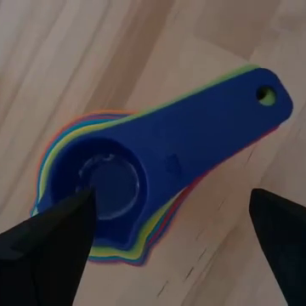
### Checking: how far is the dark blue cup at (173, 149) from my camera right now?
The estimated depth of the dark blue cup at (173, 149) from the camera is 127 mm.

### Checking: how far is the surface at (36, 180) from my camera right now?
The estimated depth of the surface at (36, 180) from the camera is 219 mm.

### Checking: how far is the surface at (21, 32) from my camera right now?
The estimated depth of the surface at (21, 32) from the camera is 231 mm.

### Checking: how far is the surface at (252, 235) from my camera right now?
The estimated depth of the surface at (252, 235) from the camera is 184 mm.

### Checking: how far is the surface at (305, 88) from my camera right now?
The estimated depth of the surface at (305, 88) from the camera is 183 mm.

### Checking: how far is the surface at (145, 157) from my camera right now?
The estimated depth of the surface at (145, 157) from the camera is 127 mm.

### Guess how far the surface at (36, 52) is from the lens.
From the lens, the surface at (36, 52) is about 227 mm away.

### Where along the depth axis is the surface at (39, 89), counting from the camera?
The estimated depth of the surface at (39, 89) from the camera is 224 mm.

